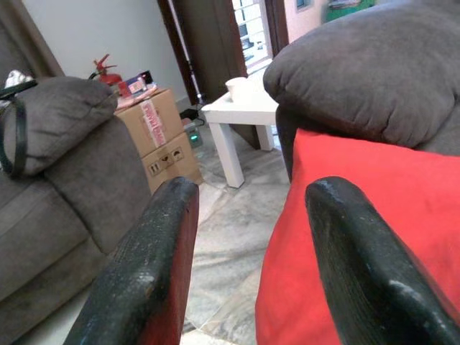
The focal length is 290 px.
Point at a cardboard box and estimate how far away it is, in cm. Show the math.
Location: (152, 121)
Opposite edges: (143, 101), (166, 142)
Apparent size = √((166 − 143)² + (142 − 101)²) = 47 px
True size ≈ 16.2 cm
Depth = focal length × true size ÷ apparent size = 290 × 16.2 ÷ 47 = 100.0 cm
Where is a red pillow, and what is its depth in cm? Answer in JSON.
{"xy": [411, 186], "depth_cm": 32.5}
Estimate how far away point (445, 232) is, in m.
0.29
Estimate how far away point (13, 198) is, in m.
0.63
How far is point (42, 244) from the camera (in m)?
0.66
